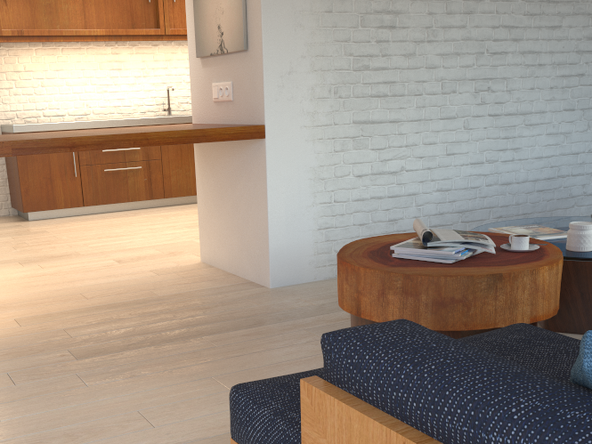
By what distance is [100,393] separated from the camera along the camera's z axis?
9.45 ft

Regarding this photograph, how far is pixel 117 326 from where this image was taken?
12.4 feet

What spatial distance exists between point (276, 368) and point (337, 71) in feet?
6.74

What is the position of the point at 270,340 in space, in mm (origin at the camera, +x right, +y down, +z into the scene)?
(-117, 539, 3516)

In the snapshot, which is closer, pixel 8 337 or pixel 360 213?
pixel 8 337

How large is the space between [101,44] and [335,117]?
178 inches

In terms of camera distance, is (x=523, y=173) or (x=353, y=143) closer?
(x=353, y=143)

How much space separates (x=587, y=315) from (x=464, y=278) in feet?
3.42

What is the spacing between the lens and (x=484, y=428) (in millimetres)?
1099

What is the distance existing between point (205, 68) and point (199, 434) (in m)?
2.98

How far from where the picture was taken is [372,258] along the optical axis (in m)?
3.06

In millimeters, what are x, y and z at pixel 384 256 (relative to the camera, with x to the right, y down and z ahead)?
(343, 140, 3089)

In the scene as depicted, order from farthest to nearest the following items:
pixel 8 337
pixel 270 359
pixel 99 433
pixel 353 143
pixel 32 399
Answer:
1. pixel 353 143
2. pixel 8 337
3. pixel 270 359
4. pixel 32 399
5. pixel 99 433

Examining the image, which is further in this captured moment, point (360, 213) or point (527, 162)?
point (527, 162)

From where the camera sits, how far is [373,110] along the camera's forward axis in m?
4.73

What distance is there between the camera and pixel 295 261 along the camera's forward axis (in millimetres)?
4580

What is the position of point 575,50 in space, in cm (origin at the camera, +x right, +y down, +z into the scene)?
(183, -110, 550)

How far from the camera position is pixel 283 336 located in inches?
140

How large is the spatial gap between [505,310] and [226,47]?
8.30ft

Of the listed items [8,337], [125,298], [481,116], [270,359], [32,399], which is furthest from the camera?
[481,116]

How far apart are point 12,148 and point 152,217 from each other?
3.86 meters

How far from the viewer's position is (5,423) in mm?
2610

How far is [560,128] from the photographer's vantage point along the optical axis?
5.54 m
